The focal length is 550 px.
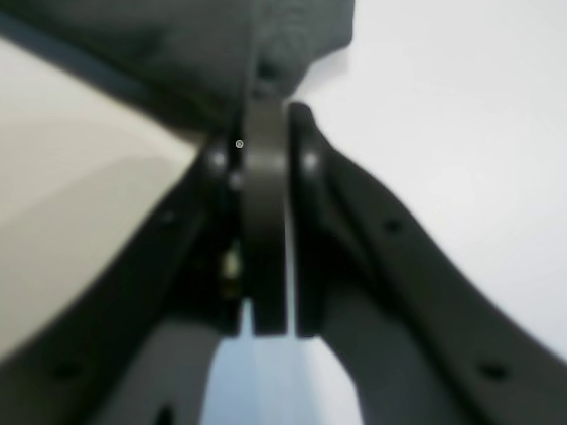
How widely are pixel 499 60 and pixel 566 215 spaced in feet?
0.21

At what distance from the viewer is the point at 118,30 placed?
11.7 cm

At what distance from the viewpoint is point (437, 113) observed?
0.565 feet

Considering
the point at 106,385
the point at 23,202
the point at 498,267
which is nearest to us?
the point at 106,385

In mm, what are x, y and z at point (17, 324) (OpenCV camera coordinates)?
(-51, 22, 107)

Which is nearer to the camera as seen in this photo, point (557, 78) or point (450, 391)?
point (450, 391)

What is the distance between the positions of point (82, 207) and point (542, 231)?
16.0cm

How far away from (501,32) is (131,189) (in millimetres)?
143

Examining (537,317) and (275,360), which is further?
(537,317)

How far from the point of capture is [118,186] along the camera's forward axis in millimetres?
119

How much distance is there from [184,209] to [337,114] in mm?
74

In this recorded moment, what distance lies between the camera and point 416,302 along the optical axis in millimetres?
68

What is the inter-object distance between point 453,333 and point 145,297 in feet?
0.12

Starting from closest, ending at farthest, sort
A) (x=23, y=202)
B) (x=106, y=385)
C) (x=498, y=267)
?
(x=106, y=385) → (x=23, y=202) → (x=498, y=267)

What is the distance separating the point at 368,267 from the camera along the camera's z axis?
0.250 feet

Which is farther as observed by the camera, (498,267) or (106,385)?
(498,267)

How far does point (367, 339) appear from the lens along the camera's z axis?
81 mm

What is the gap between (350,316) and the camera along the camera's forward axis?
0.282ft

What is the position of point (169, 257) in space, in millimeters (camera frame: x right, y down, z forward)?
(-16, 6, 77)

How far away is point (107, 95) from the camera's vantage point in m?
0.12

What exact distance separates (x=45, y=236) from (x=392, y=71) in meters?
0.11

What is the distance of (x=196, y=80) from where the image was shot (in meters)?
0.12

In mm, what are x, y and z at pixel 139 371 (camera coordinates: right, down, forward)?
(-16, 17, 61)
